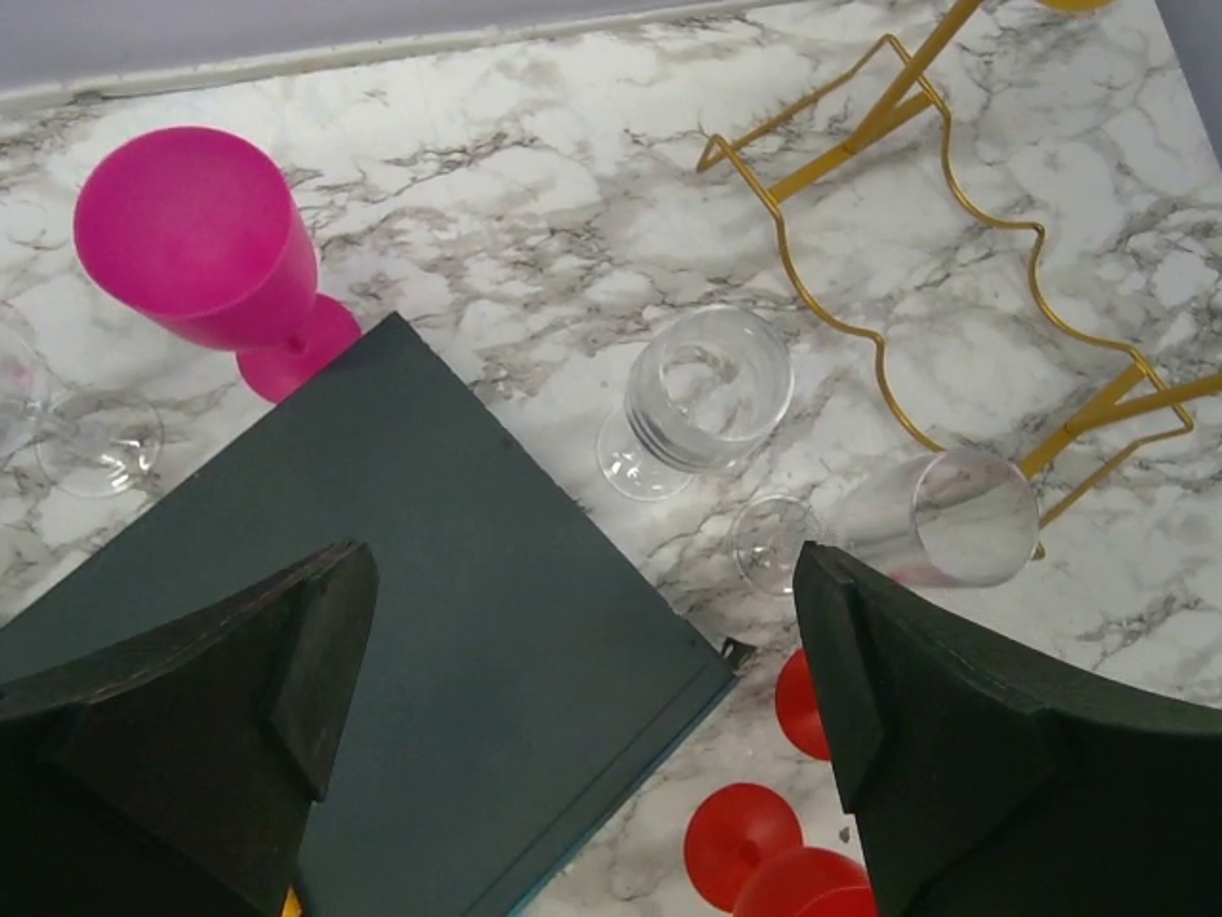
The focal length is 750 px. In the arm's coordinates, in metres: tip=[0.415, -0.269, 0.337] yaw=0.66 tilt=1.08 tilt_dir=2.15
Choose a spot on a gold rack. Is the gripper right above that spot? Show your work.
Gold rack: pixel (1173, 400)
Where the gripper would land: (524, 597)
Offset right in the image ≈ 0.346 m
Offset up in the image ≈ 0.105 m
Image right, in the arm's axes = (cos(yaw), sin(yaw)) = (cos(0.66), sin(0.66)) = (0.790, 0.613)
Image up, in the arm's axes = (-sin(yaw), cos(yaw)) = (-0.613, 0.790)
Move = offset right * image right + offset up * image up = 0.346 * (0.790, 0.613) + 0.105 * (-0.613, 0.790) = (0.209, 0.295) m
Target = tip + move = (0.415, -0.269) + (0.209, 0.295) = (0.624, 0.026) m
Distance to move = sqrt(0.209^2 + 0.295^2) = 0.362 m
Lined up (within 0.02 m)? 0.362 >= 0.02, so no
